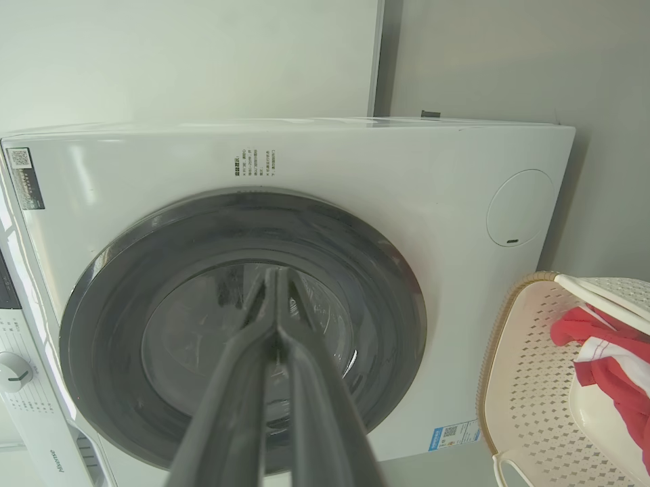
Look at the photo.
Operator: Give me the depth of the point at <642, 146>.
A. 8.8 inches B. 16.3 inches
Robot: B. 16.3 inches
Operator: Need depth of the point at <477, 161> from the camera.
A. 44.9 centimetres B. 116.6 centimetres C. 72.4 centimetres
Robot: A. 44.9 centimetres
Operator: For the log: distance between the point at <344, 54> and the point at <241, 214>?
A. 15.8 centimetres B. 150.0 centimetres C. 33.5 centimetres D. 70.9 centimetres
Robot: D. 70.9 centimetres
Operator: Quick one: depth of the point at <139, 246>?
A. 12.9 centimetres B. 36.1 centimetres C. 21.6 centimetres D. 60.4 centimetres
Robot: B. 36.1 centimetres
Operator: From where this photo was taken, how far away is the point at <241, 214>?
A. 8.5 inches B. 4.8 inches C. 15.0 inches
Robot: C. 15.0 inches
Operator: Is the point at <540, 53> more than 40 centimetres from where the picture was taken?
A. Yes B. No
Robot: A. Yes
